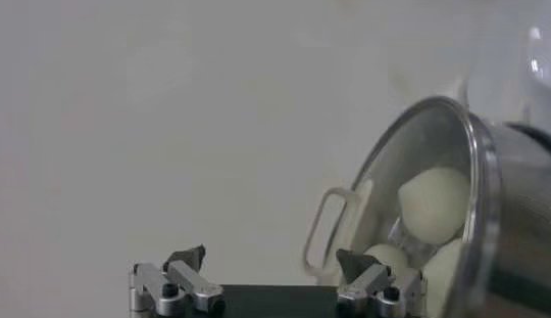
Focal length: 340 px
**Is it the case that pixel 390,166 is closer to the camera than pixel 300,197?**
yes

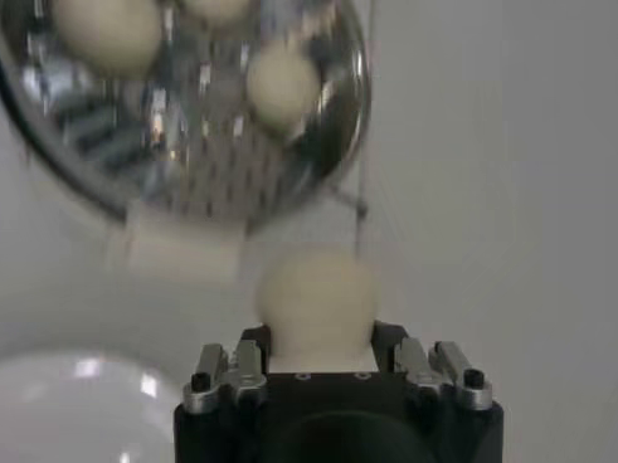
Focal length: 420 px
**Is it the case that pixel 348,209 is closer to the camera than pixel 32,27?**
no

